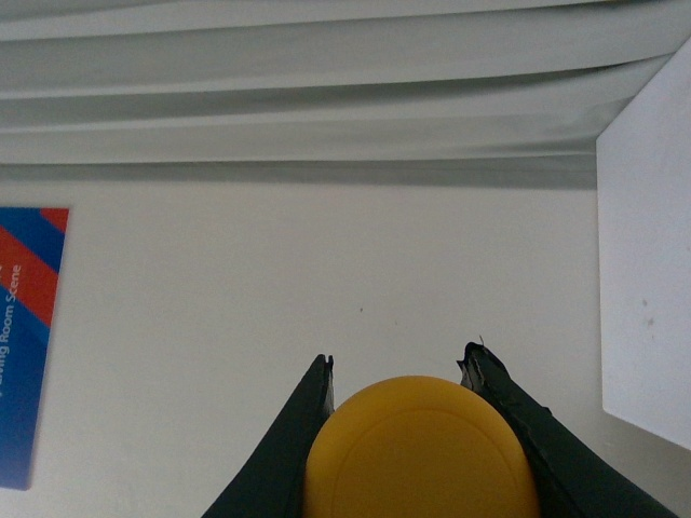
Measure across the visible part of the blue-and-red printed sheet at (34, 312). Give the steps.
Real size ≈ 48.8 cm
Edge pixels: (34, 208), (34, 445)
Size in the image = 445 - 208 = 237 px
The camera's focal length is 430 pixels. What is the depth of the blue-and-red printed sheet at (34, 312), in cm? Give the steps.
Depth = focal length × real size / size in the image = 430 × 48.8 / 237 = 88.5 cm
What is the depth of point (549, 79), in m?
0.56
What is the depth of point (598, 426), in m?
0.69
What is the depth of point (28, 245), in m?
0.91
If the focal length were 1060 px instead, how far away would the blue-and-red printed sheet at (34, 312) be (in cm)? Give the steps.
Depth = focal length × real size / size in the image = 1060 × 48.8 / 237 = 218.3 cm
